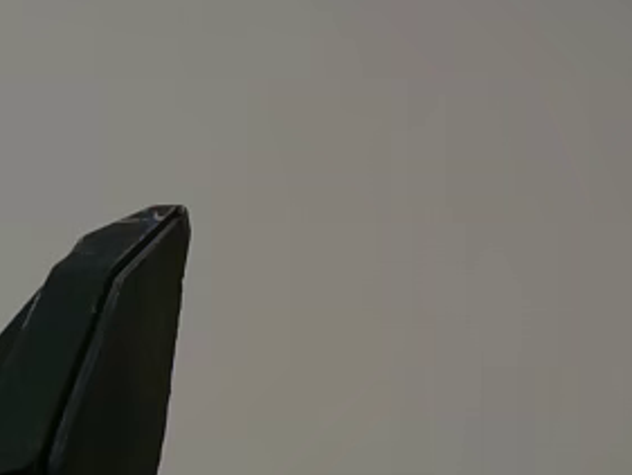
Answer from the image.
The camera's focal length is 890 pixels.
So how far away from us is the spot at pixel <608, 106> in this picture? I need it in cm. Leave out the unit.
36.4
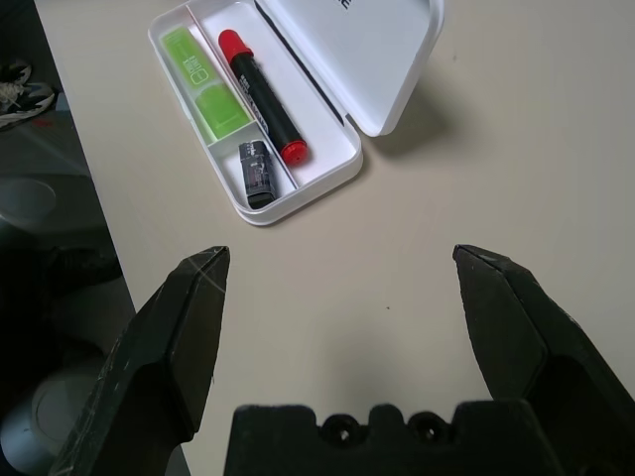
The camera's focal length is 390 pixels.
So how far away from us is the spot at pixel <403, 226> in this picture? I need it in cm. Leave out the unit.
23.0
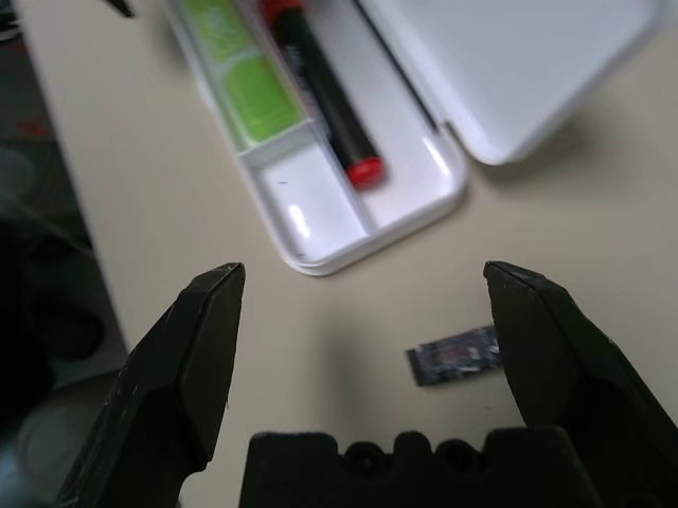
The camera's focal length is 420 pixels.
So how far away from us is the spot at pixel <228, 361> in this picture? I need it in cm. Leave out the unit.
11.0
